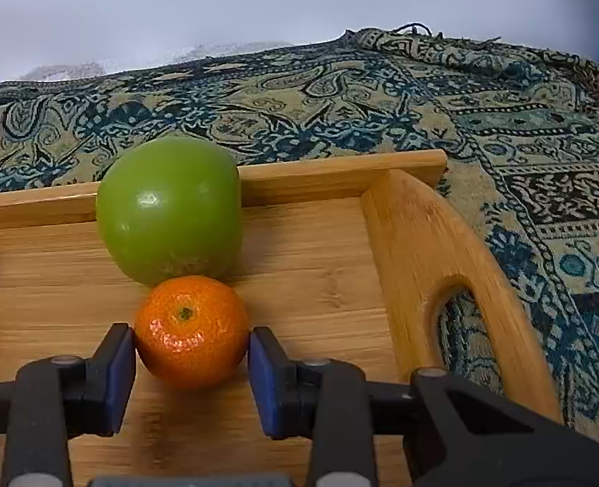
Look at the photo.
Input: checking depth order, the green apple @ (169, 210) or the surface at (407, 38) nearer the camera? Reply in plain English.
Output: Weighing the green apple @ (169, 210) against the surface at (407, 38) for camera distance, the nearer is the green apple @ (169, 210).
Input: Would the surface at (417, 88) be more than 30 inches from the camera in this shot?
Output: No
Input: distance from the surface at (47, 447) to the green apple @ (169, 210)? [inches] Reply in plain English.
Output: Measured point to point, the surface at (47, 447) and the green apple @ (169, 210) are 4.8 inches apart.
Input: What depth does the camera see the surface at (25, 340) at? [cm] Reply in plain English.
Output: In this image, the depth of the surface at (25, 340) is roughly 19.1 centimeters.
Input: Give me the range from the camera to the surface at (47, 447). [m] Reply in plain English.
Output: Looking through the camera, the surface at (47, 447) is about 0.063 meters away.
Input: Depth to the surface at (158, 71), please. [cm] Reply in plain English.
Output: Measured from the camera, the surface at (158, 71) is 45.5 centimeters away.
